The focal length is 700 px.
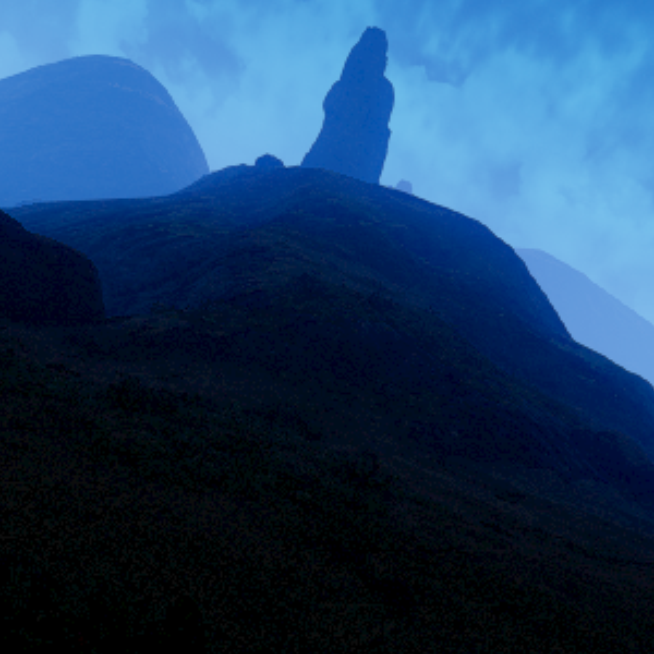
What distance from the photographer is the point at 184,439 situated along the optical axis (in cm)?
1158

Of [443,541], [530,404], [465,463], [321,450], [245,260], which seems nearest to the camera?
[443,541]

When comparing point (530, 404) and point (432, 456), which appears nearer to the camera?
point (432, 456)

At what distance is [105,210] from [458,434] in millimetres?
51767

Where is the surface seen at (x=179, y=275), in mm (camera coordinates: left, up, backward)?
(9685, 3372, -45316)

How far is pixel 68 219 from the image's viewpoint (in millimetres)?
66703

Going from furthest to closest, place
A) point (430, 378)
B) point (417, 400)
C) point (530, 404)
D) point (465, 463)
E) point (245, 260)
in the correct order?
point (245, 260), point (530, 404), point (430, 378), point (417, 400), point (465, 463)

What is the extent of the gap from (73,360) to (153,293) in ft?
88.2

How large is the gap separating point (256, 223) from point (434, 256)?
57.6ft

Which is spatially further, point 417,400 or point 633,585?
point 417,400

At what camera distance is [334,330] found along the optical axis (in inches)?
1229

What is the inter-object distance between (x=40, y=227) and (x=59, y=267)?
42605 mm

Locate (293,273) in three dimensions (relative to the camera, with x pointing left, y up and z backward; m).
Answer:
(2.02, 3.15, -40.82)

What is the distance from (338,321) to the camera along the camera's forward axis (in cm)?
3227

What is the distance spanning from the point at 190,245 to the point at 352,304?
1955 cm

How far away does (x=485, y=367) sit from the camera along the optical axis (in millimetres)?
39437

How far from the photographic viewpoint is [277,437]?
51.8ft

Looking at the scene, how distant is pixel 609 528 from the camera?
2115 cm

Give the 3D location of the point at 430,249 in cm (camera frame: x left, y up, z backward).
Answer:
(-1004, 759, -6843)

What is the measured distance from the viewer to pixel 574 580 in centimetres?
1072

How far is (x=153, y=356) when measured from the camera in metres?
24.3

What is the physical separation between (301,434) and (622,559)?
313 inches

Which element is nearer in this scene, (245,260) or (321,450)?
(321,450)
